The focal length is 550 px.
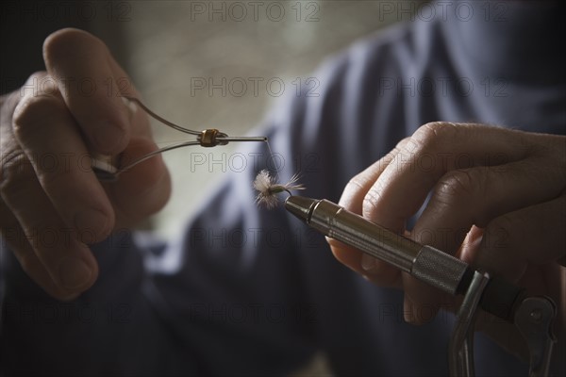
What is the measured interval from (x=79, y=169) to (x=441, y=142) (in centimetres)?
23

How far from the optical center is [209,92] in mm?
786

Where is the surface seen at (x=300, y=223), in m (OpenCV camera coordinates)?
(0.02, 0.04, 0.64)

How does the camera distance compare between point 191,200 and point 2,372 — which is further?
point 191,200

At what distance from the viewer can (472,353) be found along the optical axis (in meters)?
0.27

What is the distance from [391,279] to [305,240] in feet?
1.00

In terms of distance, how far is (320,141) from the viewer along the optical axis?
67 cm

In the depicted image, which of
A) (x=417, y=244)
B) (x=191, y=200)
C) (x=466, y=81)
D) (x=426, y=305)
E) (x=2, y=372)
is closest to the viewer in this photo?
(x=417, y=244)

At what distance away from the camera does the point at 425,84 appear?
0.66 meters

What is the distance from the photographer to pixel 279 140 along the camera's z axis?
670 millimetres

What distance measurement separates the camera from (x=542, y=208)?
305 mm

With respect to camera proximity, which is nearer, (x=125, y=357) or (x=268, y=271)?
(x=125, y=357)

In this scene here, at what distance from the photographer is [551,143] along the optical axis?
1.08 ft

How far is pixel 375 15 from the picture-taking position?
0.90m

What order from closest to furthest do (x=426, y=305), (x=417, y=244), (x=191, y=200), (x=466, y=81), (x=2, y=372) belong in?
(x=417, y=244)
(x=426, y=305)
(x=2, y=372)
(x=466, y=81)
(x=191, y=200)

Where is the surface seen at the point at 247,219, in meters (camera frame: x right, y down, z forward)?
(-0.04, 0.04, 0.67)

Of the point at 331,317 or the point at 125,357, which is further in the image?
the point at 331,317

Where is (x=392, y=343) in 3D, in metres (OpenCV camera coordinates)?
(0.12, 0.17, 0.61)

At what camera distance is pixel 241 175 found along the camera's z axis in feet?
2.19

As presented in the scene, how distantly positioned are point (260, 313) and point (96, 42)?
1.30 feet

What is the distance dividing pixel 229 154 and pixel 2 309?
0.36 metres

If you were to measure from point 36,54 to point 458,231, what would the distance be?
473mm

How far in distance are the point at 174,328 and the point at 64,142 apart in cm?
37
